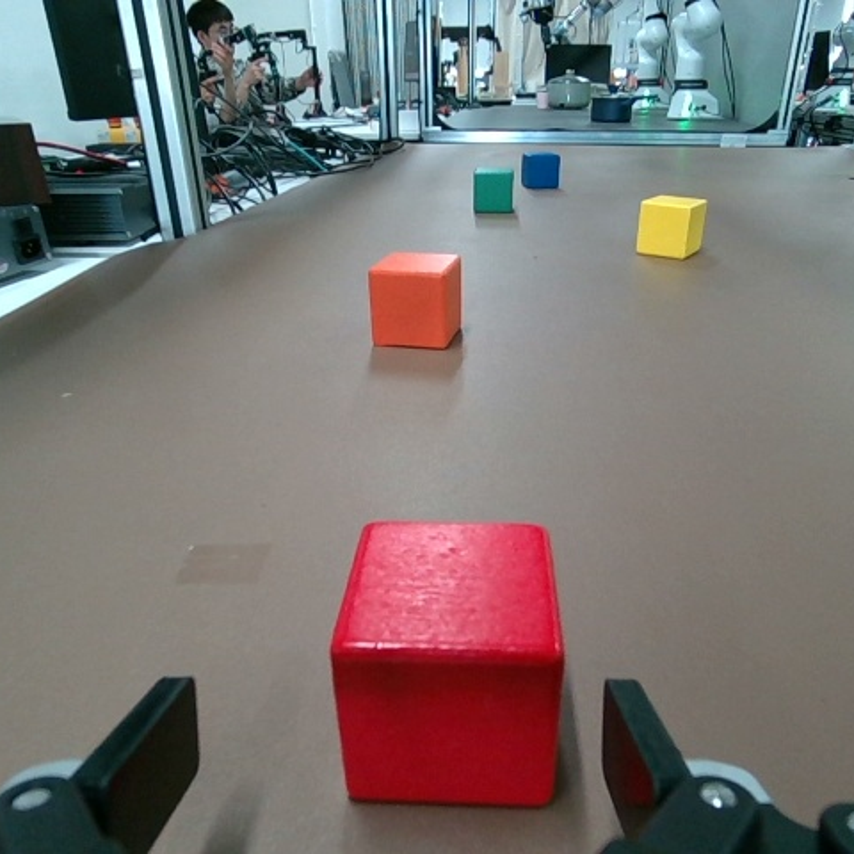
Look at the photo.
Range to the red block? about 142 mm
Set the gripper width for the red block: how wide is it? about 48 mm
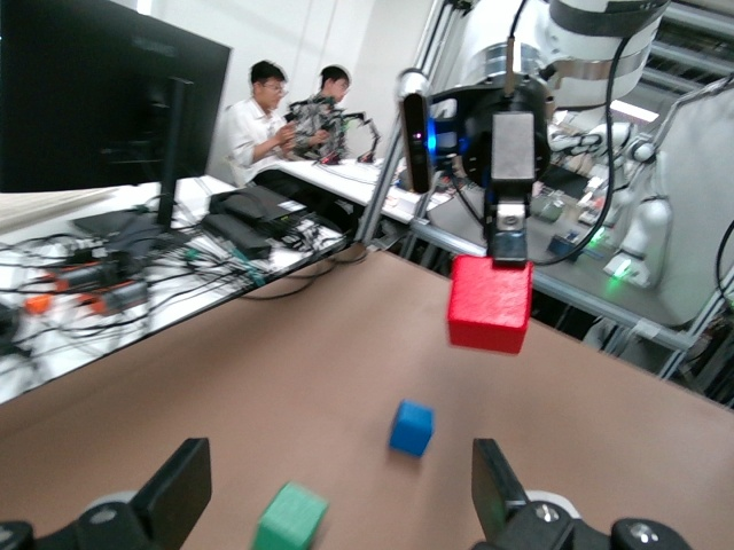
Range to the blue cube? about 598 mm
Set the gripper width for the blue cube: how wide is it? about 55 mm
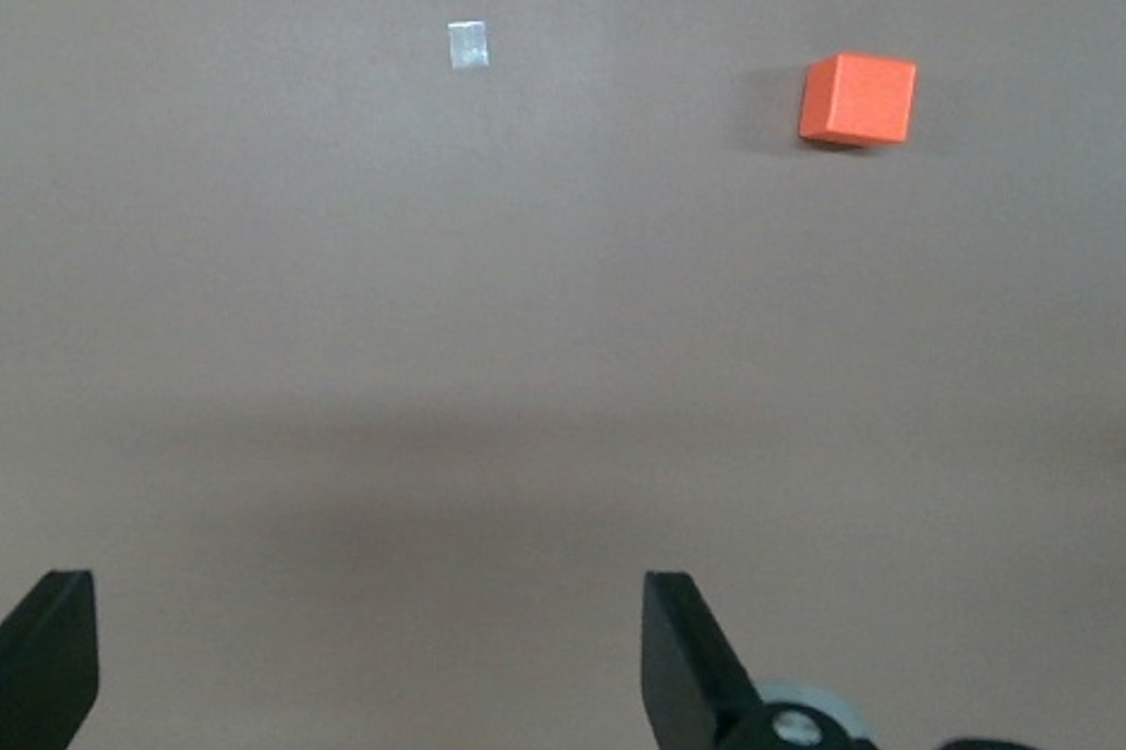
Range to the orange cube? about 555 mm
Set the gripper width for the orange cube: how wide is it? about 65 mm
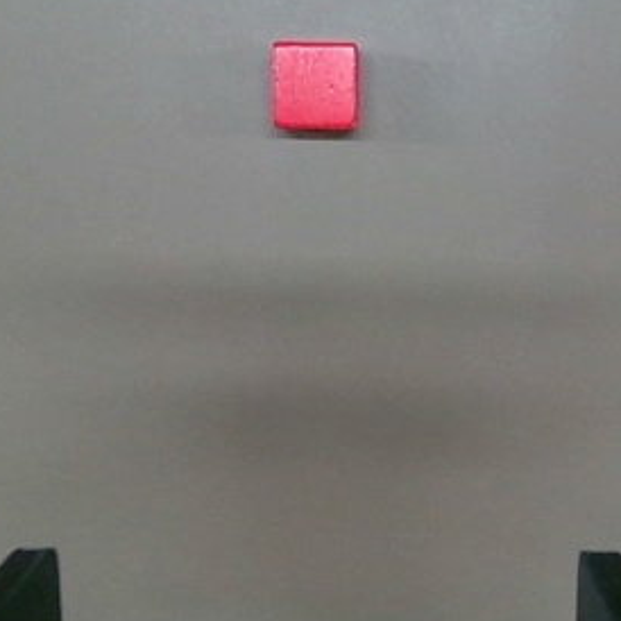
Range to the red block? about 498 mm
